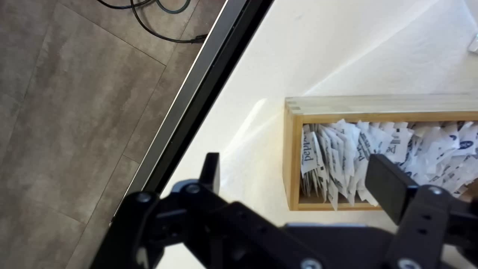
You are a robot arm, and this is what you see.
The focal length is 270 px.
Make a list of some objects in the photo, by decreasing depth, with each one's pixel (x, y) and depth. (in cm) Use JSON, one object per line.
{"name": "black cable", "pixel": [201, 38], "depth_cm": 105.9}
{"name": "white paper packet", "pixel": [332, 192], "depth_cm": 22.3}
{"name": "white paper packet", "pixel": [450, 128], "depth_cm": 21.4}
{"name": "wooden box", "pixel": [300, 111], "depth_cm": 21.0}
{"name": "white paper packet", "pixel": [396, 152], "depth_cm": 20.7}
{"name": "white paper packet", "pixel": [398, 125], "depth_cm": 20.5}
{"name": "white paper packet", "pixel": [381, 139], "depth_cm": 20.2}

